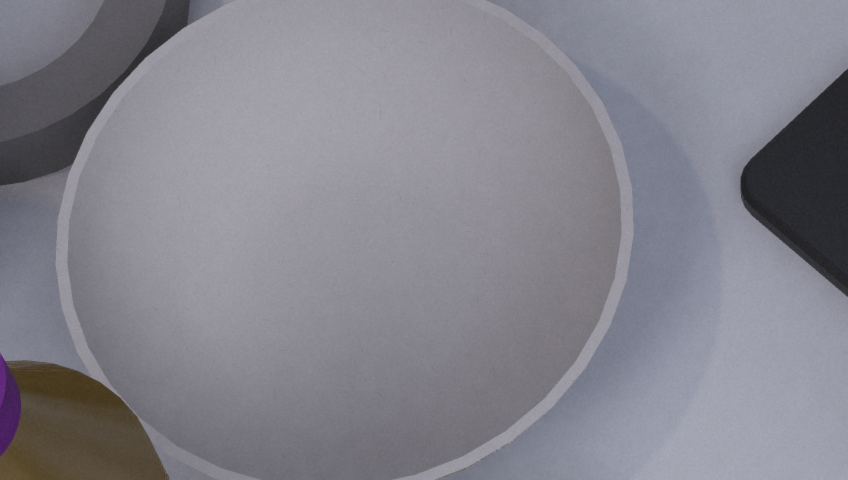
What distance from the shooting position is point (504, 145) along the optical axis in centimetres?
85.5

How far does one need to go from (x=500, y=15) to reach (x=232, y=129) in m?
0.080

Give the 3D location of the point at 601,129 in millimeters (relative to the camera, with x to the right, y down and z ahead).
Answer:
(45, -28, 823)

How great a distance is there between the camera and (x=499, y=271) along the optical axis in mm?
849

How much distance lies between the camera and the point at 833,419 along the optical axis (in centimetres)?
82.5

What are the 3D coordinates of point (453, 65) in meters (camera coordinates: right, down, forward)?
(0.008, -0.046, 0.857)

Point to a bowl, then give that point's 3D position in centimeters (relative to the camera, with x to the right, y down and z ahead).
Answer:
[345, 237], at (-2.1, -0.1, 85.9)

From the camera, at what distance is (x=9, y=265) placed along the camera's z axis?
2.856ft

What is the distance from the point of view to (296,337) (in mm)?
848

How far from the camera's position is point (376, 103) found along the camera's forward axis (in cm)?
86.6

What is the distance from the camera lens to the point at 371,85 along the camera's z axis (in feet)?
2.839

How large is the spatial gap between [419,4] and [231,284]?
0.089 metres

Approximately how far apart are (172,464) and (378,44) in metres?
0.124

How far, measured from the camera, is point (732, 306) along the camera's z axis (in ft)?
2.763

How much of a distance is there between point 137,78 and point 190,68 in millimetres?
16

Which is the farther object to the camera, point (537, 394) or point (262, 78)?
point (262, 78)
